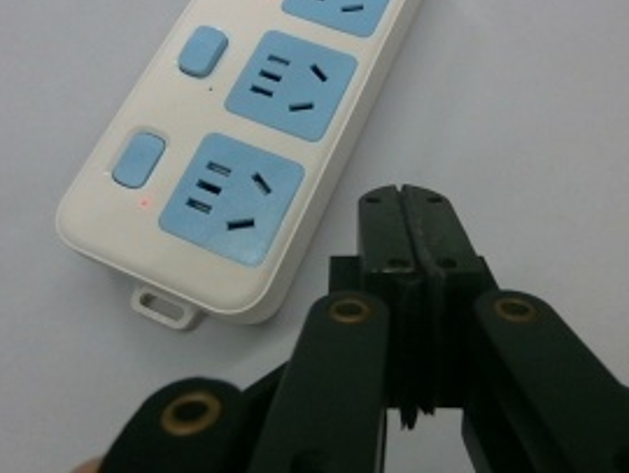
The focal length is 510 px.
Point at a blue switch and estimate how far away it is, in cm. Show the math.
Position in the image: (140, 154)
Edges: (124, 186), (153, 133)
Apparent span = √((153 - 124)² + (186 - 133)²) = 60 px
Actual span ≈ 1.9 cm
Distance = focal length · actual span / apparent span = 510 · 1.9 / 60 = 16.1 cm
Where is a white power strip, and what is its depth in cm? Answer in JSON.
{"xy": [192, 206], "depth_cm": 15.1}
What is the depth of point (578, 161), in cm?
18.6
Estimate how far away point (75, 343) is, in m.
0.164
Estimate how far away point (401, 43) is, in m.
0.202
